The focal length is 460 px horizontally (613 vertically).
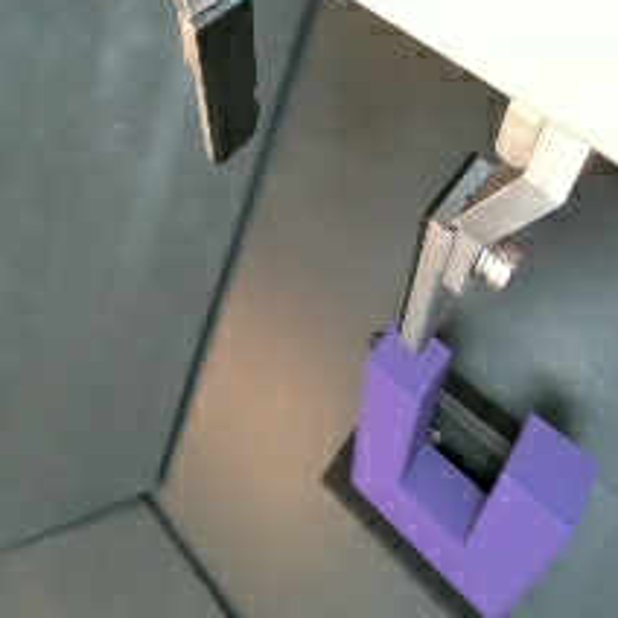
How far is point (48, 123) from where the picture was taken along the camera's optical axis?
0.33 metres

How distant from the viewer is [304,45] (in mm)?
345

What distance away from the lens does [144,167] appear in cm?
34.5

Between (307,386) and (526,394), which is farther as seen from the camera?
(307,386)

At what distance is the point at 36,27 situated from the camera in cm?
31.1

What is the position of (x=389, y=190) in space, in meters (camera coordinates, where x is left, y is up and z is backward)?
(-0.055, 0.061, -0.314)

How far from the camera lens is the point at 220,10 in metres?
0.14

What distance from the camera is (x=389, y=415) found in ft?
0.75

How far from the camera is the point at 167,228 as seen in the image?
0.36m

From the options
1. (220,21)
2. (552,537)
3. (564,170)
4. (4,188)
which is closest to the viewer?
(564,170)

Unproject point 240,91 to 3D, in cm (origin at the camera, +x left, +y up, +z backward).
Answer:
(2.4, 5.6, -15.5)

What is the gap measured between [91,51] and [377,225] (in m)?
0.23

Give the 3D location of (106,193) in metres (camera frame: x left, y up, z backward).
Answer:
(0.157, 0.067, -0.346)

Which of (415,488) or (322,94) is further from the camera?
(322,94)

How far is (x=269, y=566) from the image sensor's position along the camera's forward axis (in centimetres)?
36.3

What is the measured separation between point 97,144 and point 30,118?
0.157ft

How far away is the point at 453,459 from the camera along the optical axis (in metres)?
0.29

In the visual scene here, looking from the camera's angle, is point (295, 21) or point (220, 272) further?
point (220, 272)

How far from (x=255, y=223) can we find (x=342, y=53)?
116 mm

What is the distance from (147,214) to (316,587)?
0.25 meters

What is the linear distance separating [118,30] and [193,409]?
0.23 metres

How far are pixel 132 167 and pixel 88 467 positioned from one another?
208mm

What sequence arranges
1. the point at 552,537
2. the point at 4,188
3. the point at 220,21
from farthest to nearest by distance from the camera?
the point at 4,188, the point at 552,537, the point at 220,21
